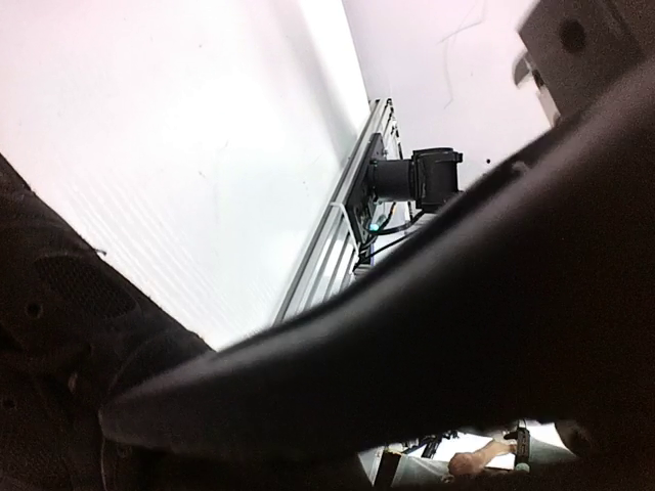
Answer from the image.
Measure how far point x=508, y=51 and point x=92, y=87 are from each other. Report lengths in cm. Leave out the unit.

57.6

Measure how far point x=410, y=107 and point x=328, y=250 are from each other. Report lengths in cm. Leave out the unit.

36.1

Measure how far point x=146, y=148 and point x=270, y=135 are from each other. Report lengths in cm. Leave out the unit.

13.7

